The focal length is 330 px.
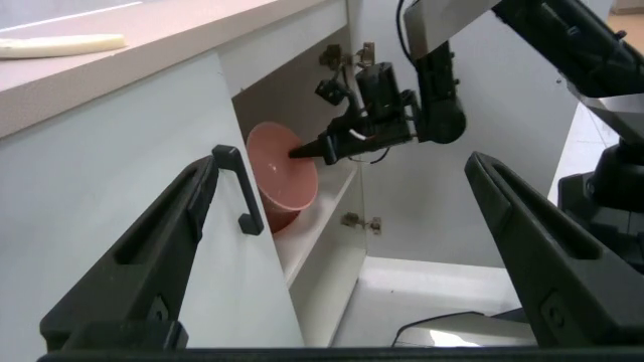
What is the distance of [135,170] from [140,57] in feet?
0.222

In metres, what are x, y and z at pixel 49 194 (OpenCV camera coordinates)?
(-0.135, 0.004, 0.162)

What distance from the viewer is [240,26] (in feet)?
0.899

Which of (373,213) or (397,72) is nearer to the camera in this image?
(397,72)

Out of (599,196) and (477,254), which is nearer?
(599,196)

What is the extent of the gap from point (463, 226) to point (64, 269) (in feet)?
2.561

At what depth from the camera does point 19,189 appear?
0.494 ft

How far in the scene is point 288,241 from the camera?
555 millimetres

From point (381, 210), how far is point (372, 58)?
359 millimetres

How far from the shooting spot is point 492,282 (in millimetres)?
925

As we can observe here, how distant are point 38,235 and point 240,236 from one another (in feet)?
0.557

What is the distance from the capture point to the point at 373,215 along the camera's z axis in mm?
820

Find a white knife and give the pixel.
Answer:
(60, 44)

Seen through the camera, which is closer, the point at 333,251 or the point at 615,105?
the point at 615,105

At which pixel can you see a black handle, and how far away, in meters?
(249, 191), 0.306 meters

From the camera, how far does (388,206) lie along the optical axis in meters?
0.797

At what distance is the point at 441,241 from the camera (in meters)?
0.826

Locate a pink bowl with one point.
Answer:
[282, 176]

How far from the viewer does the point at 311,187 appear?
21.19 inches

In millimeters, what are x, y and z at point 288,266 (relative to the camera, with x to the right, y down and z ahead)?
(-52, 125, 513)
